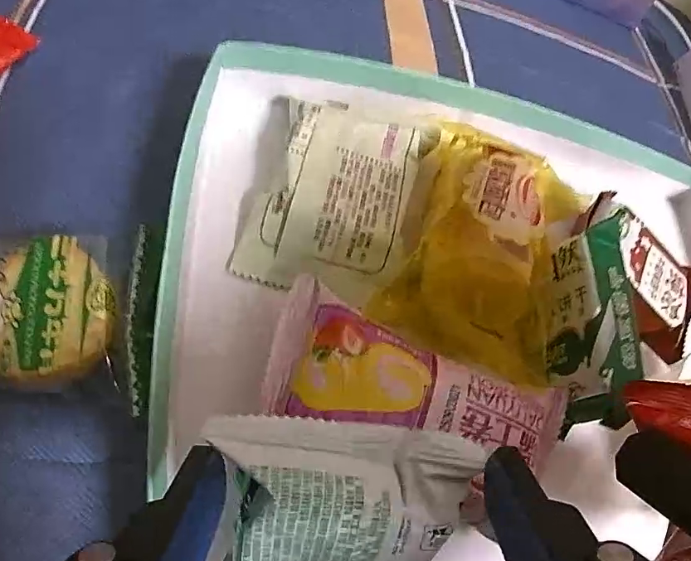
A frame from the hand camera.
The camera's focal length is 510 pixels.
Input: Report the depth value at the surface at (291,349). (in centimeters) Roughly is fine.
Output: 16
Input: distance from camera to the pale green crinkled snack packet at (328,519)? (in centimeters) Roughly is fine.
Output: 11
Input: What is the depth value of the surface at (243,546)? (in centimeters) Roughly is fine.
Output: 12
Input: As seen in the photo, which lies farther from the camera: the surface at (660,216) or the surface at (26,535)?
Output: surface at (660,216)
